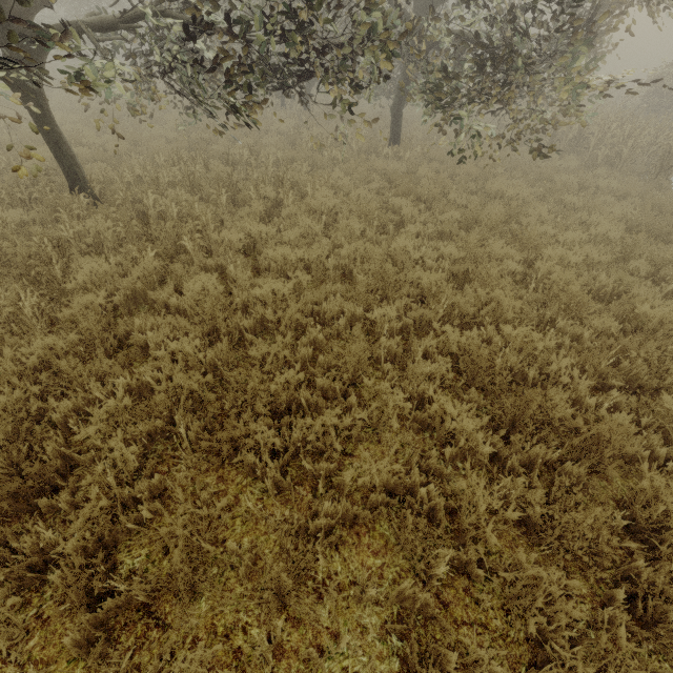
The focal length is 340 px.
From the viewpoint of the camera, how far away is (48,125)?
6.29 meters

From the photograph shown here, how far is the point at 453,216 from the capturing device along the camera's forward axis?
752 cm

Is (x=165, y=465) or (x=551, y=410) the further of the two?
(x=551, y=410)

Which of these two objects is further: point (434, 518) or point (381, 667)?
point (434, 518)

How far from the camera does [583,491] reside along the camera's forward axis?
10.8 ft

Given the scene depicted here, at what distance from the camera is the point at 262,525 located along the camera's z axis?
296cm

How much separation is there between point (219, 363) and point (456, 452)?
2.75 metres

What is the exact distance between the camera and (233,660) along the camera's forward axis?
2309 millimetres

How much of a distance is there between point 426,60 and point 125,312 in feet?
27.6

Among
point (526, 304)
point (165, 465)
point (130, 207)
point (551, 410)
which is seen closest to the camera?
point (165, 465)

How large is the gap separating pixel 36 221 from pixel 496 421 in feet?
28.1

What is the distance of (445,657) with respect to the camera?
2207 mm

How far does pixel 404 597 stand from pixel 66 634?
2404 mm

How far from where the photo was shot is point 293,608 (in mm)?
2539

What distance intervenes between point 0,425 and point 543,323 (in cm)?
682

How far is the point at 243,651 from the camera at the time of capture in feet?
7.70

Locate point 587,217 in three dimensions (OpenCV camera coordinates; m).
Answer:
(5.68, -2.70, 7.62)

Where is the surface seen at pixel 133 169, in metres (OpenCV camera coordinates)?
(-4.85, -3.97, 8.02)

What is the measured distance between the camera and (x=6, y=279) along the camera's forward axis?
503 centimetres

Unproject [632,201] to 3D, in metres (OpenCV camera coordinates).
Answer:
(8.17, -3.73, 9.29)

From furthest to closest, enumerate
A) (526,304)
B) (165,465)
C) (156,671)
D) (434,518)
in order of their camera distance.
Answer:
(526,304) > (165,465) > (434,518) > (156,671)

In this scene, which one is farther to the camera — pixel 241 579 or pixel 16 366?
pixel 16 366

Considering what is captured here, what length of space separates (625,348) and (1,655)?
668 centimetres
